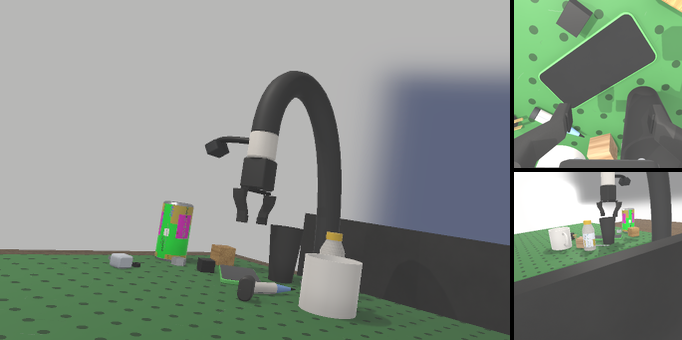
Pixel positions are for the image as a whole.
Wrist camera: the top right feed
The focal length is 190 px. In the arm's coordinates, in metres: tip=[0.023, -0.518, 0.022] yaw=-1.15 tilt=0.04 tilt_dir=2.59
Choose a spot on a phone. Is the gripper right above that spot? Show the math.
Phone: pixel (600, 61)
Spot straight below the gripper: (613, 66)
Gap right in the image ~ -0.018 m
Gap up in the image ~ 0.007 m
Image right, in the arm's axes = (cos(yaw), sin(yaw)) = (cos(-1.15), sin(-1.15)) = (0.408, -0.913)
Image up, in the arm's axes = (-sin(yaw), cos(yaw)) = (0.913, 0.408)
Move = gap right * image right + gap up * image up = -0.018 * (0.408, -0.913) + 0.007 * (0.913, 0.408) = (-0.001, 0.019) m
Target = tip + move = (0.023, -0.518) + (-0.001, 0.019) = (0.022, -0.499) m
Length of the move = sqrt((-0.001)**2 + 0.019**2) = 0.019 m
Lined up (within 0.02 m)? 0.019 < 0.02, so yes
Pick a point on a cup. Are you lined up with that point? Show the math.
Cup: pixel (641, 131)
Spot straight below the gripper: (613, 66)
Gap right in the image ~ 0.032 m
Gap up in the image ~ -0.027 m
Image right, in the arm's axes = (cos(yaw), sin(yaw)) = (cos(-1.15), sin(-1.15)) = (0.408, -0.913)
Image up, in the arm's axes = (-sin(yaw), cos(yaw)) = (0.913, 0.408)
Move = gap right * image right + gap up * image up = 0.032 * (0.408, -0.913) + (-0.027) * (0.913, 0.408) = (-0.012, -0.040) m
Target = tip + move = (0.023, -0.518) + (-0.012, -0.040) = (0.011, -0.558) m
Length of the move = sqrt((-0.012)**2 + (-0.040)**2) = 0.042 m
Lined up (within 0.02 m)? 0.042 >= 0.02, so no
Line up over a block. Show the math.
Block: pixel (574, 17)
Spot straight below the gripper: (613, 66)
Gap right in the image ~ -0.043 m
Gap up in the image ~ 0.064 m
Image right, in the arm's axes = (cos(yaw), sin(yaw)) = (cos(-1.15), sin(-1.15)) = (0.408, -0.913)
Image up, in the arm's axes = (-sin(yaw), cos(yaw)) = (0.913, 0.408)
Move = gap right * image right + gap up * image up = -0.043 * (0.408, -0.913) + 0.064 * (0.913, 0.408) = (0.041, 0.065) m
Target = tip + move = (0.023, -0.518) + (0.041, 0.065) = (0.064, -0.453) m
Length of the move = sqrt(0.041**2 + 0.065**2) = 0.077 m
Lined up to begin with (within 0.02 m)? 0.077 >= 0.02, so no
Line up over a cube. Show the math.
Cube: pixel (602, 148)
Spot straight below the gripper: (613, 66)
Gap right in the image ~ -0.014 m
Gap up in the image ~ -0.134 m
Image right, in the arm's axes = (cos(yaw), sin(yaw)) = (cos(-1.15), sin(-1.15)) = (0.408, -0.913)
Image up, in the arm's axes = (-sin(yaw), cos(yaw)) = (0.913, 0.408)
Move = gap right * image right + gap up * image up = -0.014 * (0.408, -0.913) + (-0.134) * (0.913, 0.408) = (-0.128, -0.042) m
Target = tip + move = (0.023, -0.518) + (-0.128, -0.042) = (-0.105, -0.560) m
Length of the move = sqrt((-0.128)**2 + (-0.042)**2) = 0.135 m
Lined up to begin with (within 0.02 m)? 0.135 >= 0.02, so no
